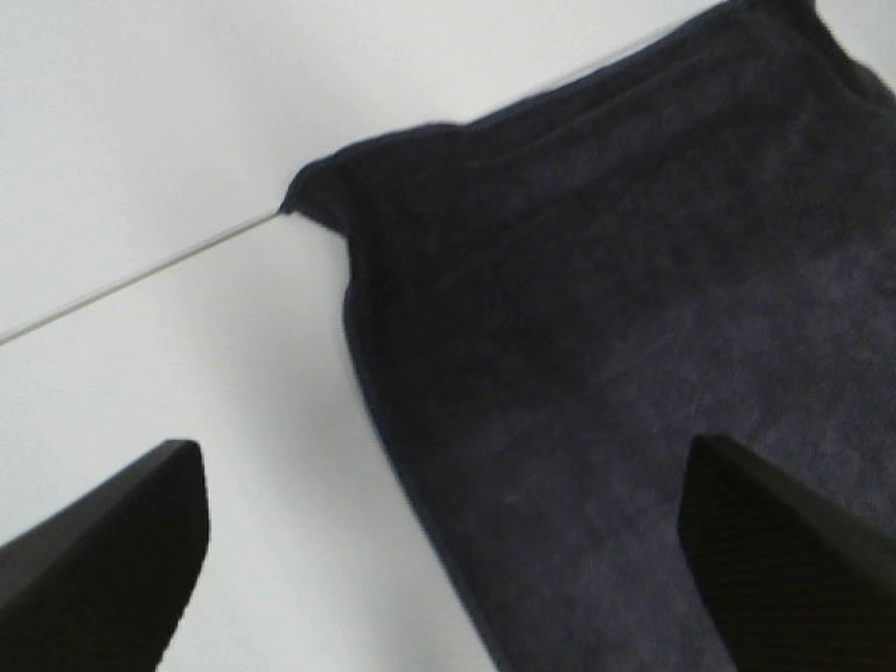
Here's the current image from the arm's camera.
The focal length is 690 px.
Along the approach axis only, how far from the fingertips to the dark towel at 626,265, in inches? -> 8.8
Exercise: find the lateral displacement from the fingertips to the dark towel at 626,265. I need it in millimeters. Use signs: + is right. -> +93
